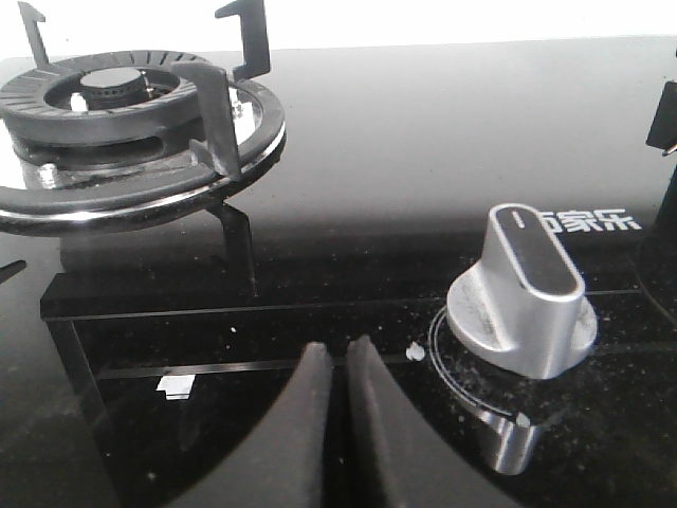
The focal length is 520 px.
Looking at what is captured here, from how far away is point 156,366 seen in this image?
6.55 inches

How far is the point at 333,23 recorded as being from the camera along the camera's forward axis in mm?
559

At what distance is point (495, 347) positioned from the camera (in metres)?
0.137

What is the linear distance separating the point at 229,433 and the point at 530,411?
82 millimetres

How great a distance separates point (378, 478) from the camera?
6.3 cm

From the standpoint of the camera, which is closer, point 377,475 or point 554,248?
point 377,475

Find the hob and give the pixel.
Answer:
(423,159)

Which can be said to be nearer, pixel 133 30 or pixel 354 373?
pixel 354 373

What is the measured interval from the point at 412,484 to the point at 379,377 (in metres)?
0.029

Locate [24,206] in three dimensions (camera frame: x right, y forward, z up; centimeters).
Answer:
(-13.7, 22.8, 1.0)

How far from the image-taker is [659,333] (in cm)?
16.8

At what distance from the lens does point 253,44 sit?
1.084ft

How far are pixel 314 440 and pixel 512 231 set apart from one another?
0.096m

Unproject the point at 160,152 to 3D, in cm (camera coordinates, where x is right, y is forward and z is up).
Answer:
(-9.2, 26.6, 4.0)

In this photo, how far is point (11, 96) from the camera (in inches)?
11.06

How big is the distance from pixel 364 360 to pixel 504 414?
67mm

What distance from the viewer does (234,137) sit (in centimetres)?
22.6

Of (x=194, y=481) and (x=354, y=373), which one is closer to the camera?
(x=354, y=373)
